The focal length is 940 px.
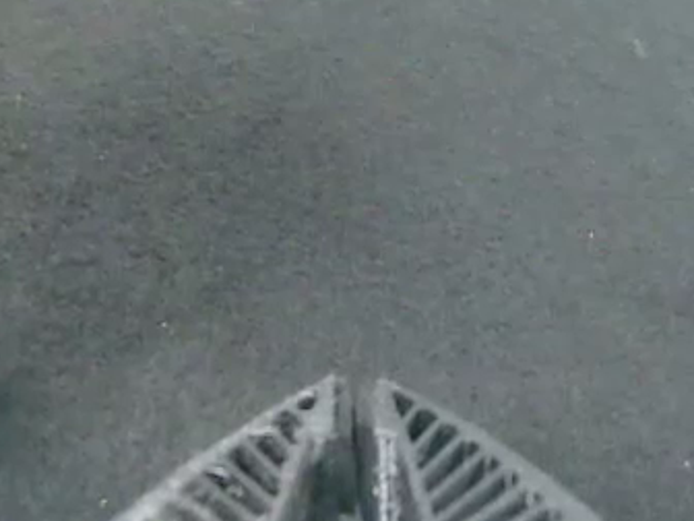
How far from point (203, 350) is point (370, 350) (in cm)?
3.6

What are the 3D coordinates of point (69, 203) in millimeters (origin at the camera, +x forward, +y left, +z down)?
(221, 63, -13)

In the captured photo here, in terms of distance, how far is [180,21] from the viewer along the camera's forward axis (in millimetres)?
256

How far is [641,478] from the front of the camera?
0.646ft

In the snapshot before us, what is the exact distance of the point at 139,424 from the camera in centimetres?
19.3

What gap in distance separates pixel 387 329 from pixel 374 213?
32 millimetres

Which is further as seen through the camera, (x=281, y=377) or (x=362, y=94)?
(x=362, y=94)

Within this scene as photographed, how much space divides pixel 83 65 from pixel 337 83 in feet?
0.212

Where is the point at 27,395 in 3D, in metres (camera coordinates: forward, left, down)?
(0.194, 0.064, 0.027)

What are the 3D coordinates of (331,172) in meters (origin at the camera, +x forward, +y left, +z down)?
(0.233, 0.004, -0.022)

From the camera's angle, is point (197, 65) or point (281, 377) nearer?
point (281, 377)

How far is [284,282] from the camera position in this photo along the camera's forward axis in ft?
0.704

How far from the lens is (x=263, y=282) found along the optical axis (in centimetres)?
21.4

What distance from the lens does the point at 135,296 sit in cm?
20.9

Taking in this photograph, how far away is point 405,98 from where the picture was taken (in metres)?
0.250

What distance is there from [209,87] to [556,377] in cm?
11.4

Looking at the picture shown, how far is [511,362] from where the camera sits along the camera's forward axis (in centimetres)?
20.9

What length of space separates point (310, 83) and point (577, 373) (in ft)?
0.338

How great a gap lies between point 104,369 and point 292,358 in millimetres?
39

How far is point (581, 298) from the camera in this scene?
22.0cm
